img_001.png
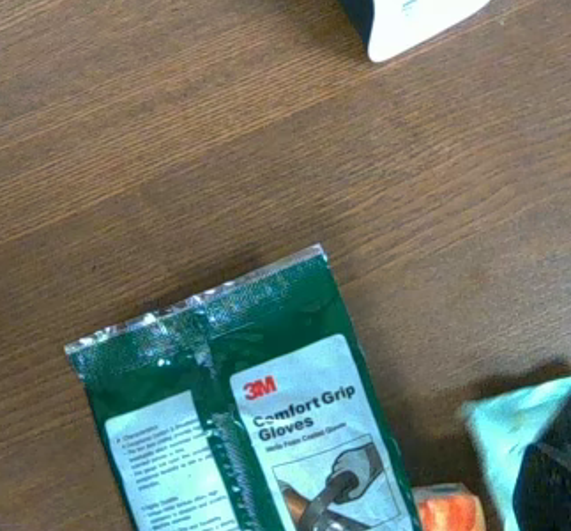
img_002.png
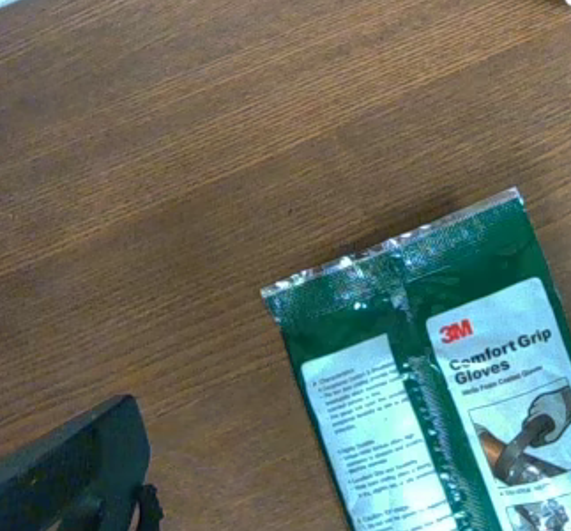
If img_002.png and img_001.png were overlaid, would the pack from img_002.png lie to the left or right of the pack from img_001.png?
Right.

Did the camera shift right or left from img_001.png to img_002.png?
Left.

